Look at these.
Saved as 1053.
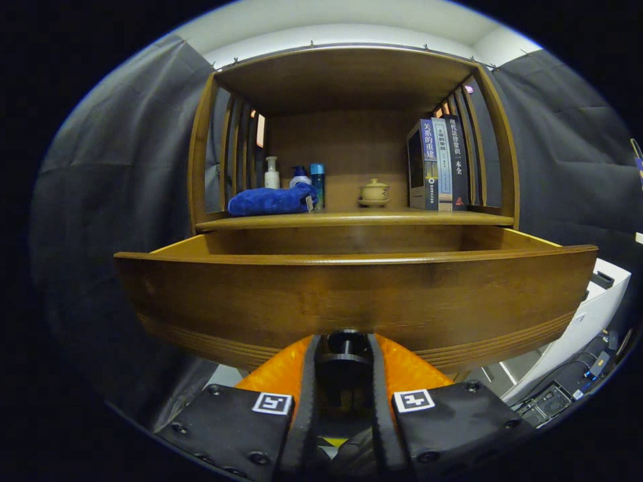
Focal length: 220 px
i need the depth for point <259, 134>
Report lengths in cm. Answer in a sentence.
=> The camera is separated from point <259, 134> by 58.2 cm.
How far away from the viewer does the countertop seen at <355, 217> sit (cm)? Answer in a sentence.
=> From where the picture was taken, the countertop seen at <355, 217> is about 31.1 cm away.
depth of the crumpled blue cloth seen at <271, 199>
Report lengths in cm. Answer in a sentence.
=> Along the camera's viewing axis, the crumpled blue cloth seen at <271, 199> is 43.0 cm out.
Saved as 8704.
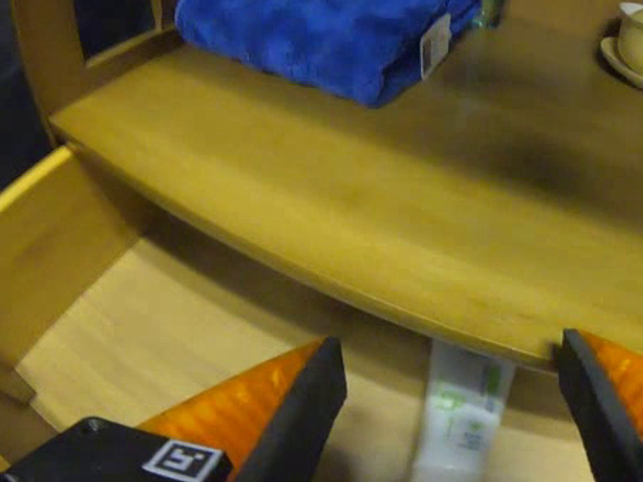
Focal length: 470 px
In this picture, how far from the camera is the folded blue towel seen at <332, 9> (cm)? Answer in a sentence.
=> The folded blue towel seen at <332, 9> has a depth from the camera of 23.5 cm.
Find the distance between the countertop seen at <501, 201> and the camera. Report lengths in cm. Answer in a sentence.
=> The camera is separated from the countertop seen at <501, 201> by 20.4 cm.
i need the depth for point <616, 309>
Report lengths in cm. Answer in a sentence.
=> The depth of point <616, 309> is 15.7 cm.
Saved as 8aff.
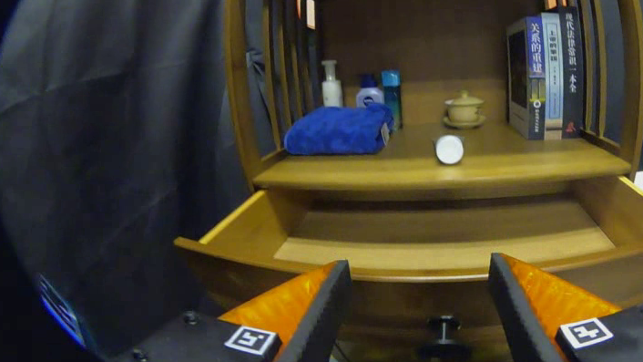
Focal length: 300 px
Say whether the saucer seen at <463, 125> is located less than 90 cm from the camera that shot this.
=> Yes
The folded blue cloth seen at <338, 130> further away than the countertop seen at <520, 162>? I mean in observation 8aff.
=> Yes
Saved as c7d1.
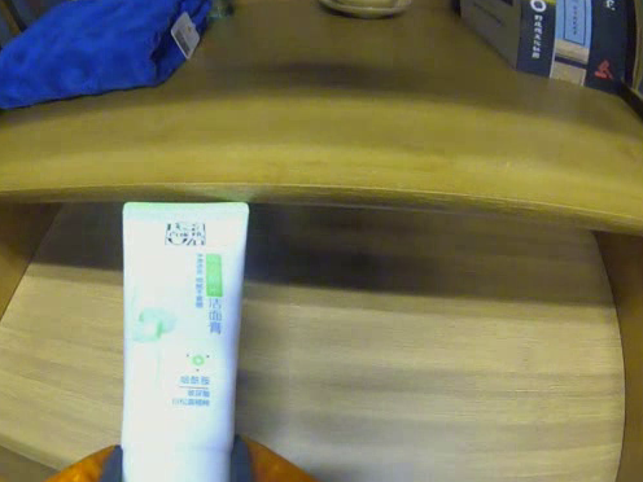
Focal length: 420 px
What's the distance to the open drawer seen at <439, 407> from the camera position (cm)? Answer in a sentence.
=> The depth of the open drawer seen at <439, 407> is 25.8 cm.
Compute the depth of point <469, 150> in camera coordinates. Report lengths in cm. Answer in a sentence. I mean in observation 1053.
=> The depth of point <469, 150> is 36.9 cm.
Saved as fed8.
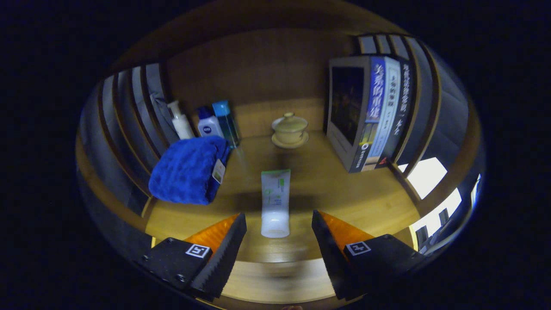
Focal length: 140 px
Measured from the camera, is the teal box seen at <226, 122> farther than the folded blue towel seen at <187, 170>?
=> Yes
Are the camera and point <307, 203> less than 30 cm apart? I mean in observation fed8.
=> Yes
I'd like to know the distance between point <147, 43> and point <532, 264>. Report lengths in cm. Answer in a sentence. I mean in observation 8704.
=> The distance of point <147, 43> from point <532, 264> is about 29.9 cm.
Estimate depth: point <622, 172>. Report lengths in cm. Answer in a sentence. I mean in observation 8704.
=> The range from the camera to point <622, 172> is 21.0 cm.
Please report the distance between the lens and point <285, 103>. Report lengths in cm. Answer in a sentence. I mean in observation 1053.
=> The scene depth at point <285, 103> is 53.3 cm.
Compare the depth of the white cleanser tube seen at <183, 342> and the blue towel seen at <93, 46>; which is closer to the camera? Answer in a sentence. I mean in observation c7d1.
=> For the white cleanser tube seen at <183, 342> versus the blue towel seen at <93, 46>, closer to the camera is the white cleanser tube.
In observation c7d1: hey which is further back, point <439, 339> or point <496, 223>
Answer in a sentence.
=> In terms of distance to the camera, between point <439, 339> and point <496, 223> the larger belongs to point <496, 223>.
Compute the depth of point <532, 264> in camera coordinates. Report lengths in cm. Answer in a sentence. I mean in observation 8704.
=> Seen from the camera, point <532, 264> lies at a depth of 17.7 cm.
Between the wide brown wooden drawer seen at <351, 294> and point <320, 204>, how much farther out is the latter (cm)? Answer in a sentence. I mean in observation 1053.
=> The depth gap between the wide brown wooden drawer seen at <351, 294> and the farther point <320, 204> is 47.8 cm.
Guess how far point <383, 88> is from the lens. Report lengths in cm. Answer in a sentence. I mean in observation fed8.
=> The estimated depth of point <383, 88> from the camera is 13.4 cm.
